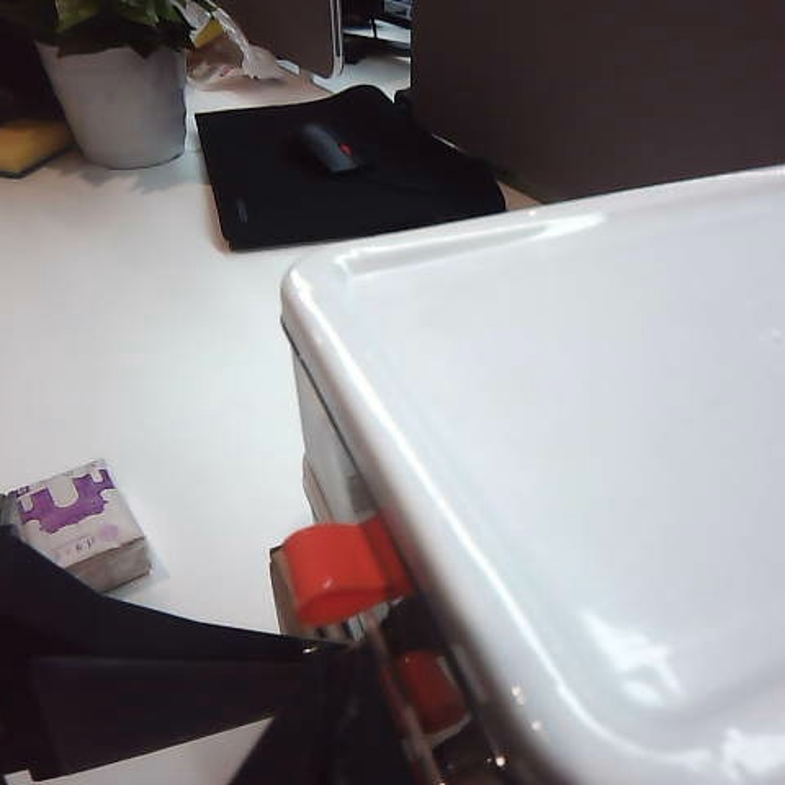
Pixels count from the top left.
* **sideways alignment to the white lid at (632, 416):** 44 mm right
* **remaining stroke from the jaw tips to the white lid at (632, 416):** 41 mm
